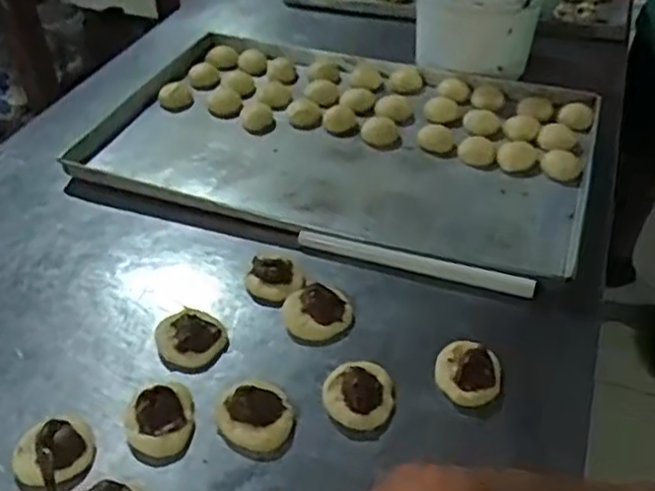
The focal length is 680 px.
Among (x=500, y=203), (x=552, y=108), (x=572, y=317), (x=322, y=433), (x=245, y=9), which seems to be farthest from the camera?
(x=245, y=9)

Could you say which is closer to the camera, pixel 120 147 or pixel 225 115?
pixel 120 147

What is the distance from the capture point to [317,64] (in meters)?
1.205

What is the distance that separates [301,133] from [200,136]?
0.512ft

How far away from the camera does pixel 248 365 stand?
0.719m

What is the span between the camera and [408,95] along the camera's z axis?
114.0 cm

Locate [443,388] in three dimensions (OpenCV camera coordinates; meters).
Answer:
(0.117, 0.145, 0.680)

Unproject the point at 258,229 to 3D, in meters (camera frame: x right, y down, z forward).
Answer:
(-0.090, -0.021, 0.884)

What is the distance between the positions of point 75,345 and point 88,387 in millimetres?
64

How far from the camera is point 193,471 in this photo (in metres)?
0.633

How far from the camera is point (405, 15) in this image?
1305mm

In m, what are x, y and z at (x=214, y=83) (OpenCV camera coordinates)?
(-0.196, -0.281, 1.170)

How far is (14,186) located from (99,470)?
19.93 inches

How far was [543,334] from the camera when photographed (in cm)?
70.5

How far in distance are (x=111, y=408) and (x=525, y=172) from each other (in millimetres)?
627

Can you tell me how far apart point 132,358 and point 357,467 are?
274mm

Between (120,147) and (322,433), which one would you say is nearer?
(322,433)

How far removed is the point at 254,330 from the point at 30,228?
1.206 feet

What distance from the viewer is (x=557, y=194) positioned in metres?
0.932

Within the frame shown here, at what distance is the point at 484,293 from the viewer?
0.779 m

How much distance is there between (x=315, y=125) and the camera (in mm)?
1055

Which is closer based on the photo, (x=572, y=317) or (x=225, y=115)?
(x=572, y=317)

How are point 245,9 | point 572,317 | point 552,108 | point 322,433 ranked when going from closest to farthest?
point 322,433 < point 572,317 < point 552,108 < point 245,9
